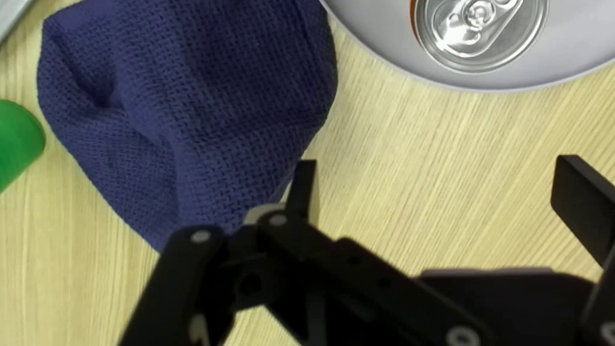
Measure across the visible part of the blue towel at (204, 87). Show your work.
True size ≈ 20.3 cm
Opposite edges: (70, 153), (328, 27)
Apparent size = √((328 − 70)² + (153 − 27)²) = 287 px
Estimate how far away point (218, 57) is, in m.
0.26
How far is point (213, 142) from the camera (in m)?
0.25
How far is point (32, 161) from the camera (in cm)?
35.0
